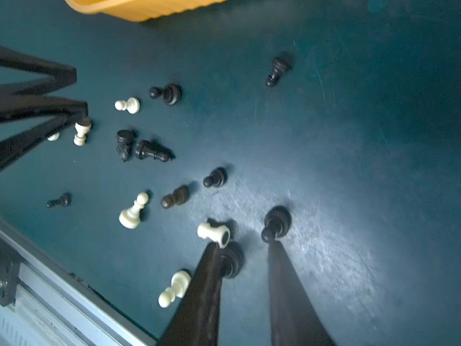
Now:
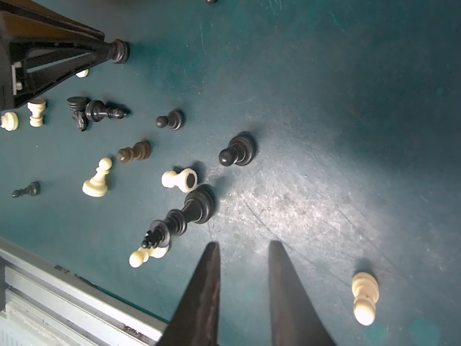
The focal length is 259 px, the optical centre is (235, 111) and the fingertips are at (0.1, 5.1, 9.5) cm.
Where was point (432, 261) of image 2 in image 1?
out of view
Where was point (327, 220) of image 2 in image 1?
[346, 304]
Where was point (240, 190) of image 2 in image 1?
[269, 256]
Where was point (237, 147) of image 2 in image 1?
[276, 224]
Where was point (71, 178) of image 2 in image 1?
[104, 201]
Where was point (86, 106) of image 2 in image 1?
[133, 142]
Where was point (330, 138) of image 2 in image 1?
[360, 234]
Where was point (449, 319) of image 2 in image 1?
out of view
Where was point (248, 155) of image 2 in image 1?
[283, 229]
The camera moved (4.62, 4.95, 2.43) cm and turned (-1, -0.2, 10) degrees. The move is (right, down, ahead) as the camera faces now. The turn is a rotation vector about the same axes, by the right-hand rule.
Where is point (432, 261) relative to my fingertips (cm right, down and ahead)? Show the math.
Match in image 1: out of view, so can't triangulate
Depth by eye ≈ 15.4 cm
Right of the camera ≈ 11.7 cm
Down from the camera ≈ 8.3 cm
From the fingertips = (right, down, depth) - fingertips = (11.7, 8.3, 15.4) - (0.1, 5.1, 9.5) = (11.6, 3.2, 5.9) cm
Would the fingertips close on that exact spot? no
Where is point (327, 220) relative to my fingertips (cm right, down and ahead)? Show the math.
Match in image 1: (346, 304)
Lens distortion: small, but non-square pixels can throw off triangulation
Depth by eye ≈ 17.8 cm
Right of the camera ≈ 6.3 cm
Down from the camera ≈ 6.9 cm
From the fingertips = (right, down, depth) - fingertips = (6.3, 6.9, 17.8) - (0.1, 5.1, 9.5) = (6.2, 1.8, 8.3) cm
Would the fingertips close on that exact spot? no
